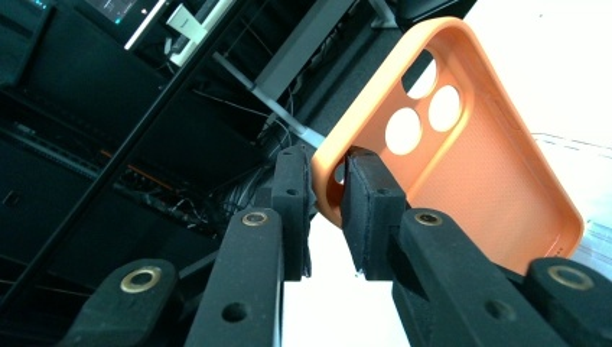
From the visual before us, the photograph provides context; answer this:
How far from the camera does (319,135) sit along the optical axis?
60.20 inches

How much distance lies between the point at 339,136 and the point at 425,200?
0.07 m

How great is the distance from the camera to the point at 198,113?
1453mm

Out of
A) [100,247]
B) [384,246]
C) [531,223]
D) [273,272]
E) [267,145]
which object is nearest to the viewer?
[273,272]

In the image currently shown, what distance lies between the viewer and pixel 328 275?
0.888ft

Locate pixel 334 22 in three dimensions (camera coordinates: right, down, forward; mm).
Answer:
(150, -752, 1559)

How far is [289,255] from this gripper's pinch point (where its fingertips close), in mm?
35

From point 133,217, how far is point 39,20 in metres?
0.76

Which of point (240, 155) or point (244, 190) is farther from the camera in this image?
point (244, 190)

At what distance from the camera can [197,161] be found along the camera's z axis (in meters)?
1.62

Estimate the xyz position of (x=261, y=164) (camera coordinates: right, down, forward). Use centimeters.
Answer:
(-22.7, -4.7, 168.7)

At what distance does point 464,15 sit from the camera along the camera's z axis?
2.427 ft

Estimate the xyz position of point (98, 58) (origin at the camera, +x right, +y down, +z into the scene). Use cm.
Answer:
(-80.4, -44.7, 121.2)

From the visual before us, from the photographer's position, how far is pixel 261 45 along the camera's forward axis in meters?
1.60

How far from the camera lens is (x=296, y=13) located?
5.383 ft

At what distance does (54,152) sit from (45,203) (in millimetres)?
329

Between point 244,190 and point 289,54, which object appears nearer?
point 289,54

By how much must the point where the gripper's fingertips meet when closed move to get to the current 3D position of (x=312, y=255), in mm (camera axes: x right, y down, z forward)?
(-3, 72, 185)

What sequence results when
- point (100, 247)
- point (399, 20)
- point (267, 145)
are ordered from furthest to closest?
point (267, 145)
point (100, 247)
point (399, 20)

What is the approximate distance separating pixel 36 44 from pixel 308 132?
1137 mm

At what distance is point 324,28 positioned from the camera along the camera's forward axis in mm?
1544

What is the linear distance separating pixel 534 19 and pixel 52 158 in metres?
1.69

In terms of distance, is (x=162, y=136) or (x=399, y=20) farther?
(x=162, y=136)

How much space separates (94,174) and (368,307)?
160.7cm

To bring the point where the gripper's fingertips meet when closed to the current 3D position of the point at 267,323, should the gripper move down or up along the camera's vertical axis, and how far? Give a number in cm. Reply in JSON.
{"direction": "down", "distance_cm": 1.7}

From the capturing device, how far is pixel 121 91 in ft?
4.33

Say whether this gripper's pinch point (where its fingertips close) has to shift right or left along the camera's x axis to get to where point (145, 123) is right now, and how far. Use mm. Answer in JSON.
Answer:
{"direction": "left", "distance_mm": 415}
